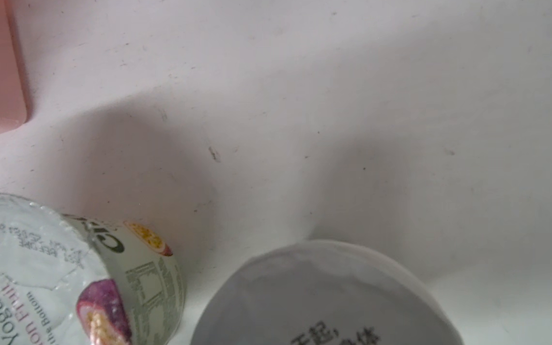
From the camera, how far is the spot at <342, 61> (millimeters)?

About 144 mm from the camera.

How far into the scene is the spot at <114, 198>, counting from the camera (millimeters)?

Roughly 169 mm.

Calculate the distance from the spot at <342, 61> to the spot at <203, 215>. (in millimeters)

roughly 92 mm

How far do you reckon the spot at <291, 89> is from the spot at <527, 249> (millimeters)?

Best guess: 121 mm.

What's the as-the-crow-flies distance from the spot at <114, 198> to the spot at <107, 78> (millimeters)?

I get 54 mm.

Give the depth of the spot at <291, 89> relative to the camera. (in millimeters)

Around 149 mm.

